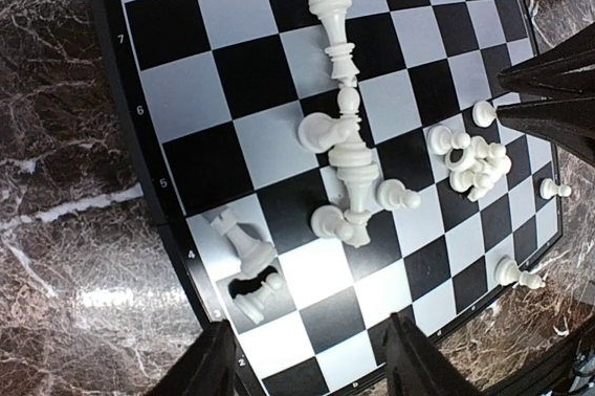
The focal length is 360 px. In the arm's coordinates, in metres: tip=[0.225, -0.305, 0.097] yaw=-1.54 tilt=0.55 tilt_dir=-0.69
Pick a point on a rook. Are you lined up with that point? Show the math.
Rook: at (239, 244)
Where the gripper would land: (262, 277)
Gap right in the picture ≈ -0.008 m
Gap up in the picture ≈ 0.013 m
Picture right, in the arm's axes = (cos(yaw), sin(yaw)) = (cos(-1.54), sin(-1.54)) = (0.031, -1.000)
Picture up, in the arm's axes = (-sin(yaw), cos(yaw)) = (1.000, 0.031)
Move = gap right × picture right + gap up × picture up = -0.008 × (0.031, -1.000) + 0.013 × (1.000, 0.031) = (0.013, 0.008) m
Target = tip + move = (0.225, -0.305) + (0.013, 0.008) = (0.238, -0.297) m
Distance to move = √(0.013² + 0.008²) = 0.015 m
Lined up (within 0.02 m)? 0.015 < 0.02, so yes
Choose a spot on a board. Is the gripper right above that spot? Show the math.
Board: at (227, 71)
Where the gripper would land: (262, 277)
Gap right in the picture ≈ -0.009 m
Gap up in the picture ≈ 0.085 m
Picture right, in the arm's axes = (cos(yaw), sin(yaw)) = (cos(-1.54), sin(-1.54)) = (0.031, -1.000)
Picture up, in the arm's axes = (-sin(yaw), cos(yaw)) = (1.000, 0.031)
Move = gap right × picture right + gap up × picture up = -0.009 × (0.031, -1.000) + 0.085 × (1.000, 0.031) = (0.085, 0.012) m
Target = tip + move = (0.225, -0.305) + (0.085, 0.012) = (0.310, -0.293) m
Distance to move = √(0.085² + 0.012²) = 0.086 m
Lined up (within 0.02 m)? 0.086 ≥ 0.02, so no
